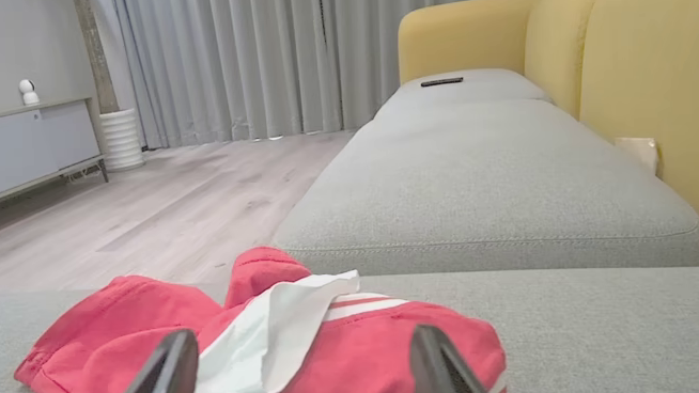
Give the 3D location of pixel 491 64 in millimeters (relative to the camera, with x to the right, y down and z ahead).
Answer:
(689, -632, 2851)

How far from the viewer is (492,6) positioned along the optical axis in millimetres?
2814

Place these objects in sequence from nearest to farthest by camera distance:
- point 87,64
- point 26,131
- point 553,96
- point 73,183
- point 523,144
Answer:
point 523,144 < point 553,96 < point 26,131 < point 73,183 < point 87,64

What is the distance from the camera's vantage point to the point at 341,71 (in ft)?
12.840

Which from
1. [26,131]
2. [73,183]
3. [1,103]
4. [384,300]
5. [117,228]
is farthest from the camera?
[73,183]

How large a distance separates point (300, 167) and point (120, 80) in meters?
1.899

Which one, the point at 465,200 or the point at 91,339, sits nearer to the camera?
the point at 91,339

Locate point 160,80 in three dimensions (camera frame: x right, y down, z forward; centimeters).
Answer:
(-143.6, -87.3, 411.8)

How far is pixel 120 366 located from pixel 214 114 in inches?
157.09

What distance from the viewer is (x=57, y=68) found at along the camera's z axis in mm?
3378

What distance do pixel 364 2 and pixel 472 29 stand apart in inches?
45.63

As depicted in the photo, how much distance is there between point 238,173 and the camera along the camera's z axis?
2.924 metres

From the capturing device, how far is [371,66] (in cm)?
387.5

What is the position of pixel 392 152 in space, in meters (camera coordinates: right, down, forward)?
(0.078, -0.078, 1.026)

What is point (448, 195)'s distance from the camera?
73.6 cm

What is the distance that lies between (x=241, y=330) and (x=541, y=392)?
0.549ft

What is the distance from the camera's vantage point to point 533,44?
2.478 metres

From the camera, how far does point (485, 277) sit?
45.3 centimetres

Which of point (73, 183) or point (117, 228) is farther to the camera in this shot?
point (73, 183)

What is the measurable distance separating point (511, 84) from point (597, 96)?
59.4cm

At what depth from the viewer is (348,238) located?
68.8 centimetres

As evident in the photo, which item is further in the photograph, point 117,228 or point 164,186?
point 164,186

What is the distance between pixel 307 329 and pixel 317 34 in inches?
150.04
